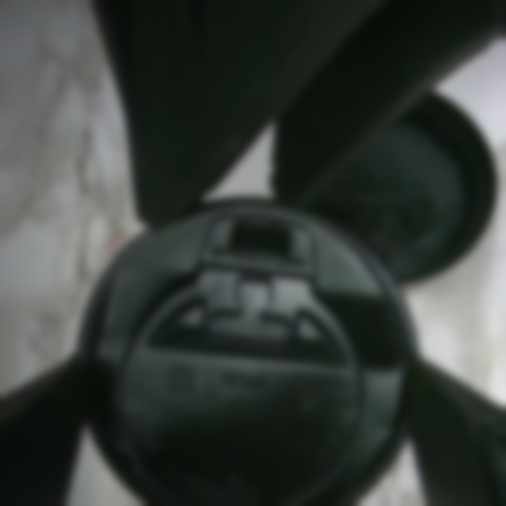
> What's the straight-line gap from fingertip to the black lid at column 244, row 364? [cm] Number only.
0.6
